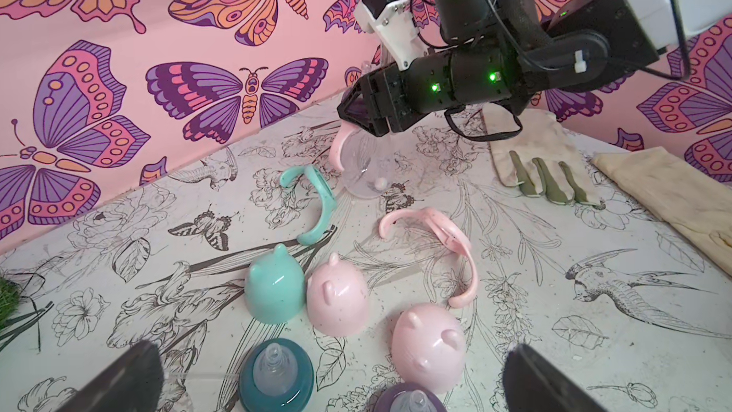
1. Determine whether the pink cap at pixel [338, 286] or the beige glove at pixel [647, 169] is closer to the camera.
pink cap
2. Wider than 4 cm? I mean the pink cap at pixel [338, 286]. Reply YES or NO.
YES.
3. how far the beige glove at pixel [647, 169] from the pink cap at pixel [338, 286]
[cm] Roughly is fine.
50
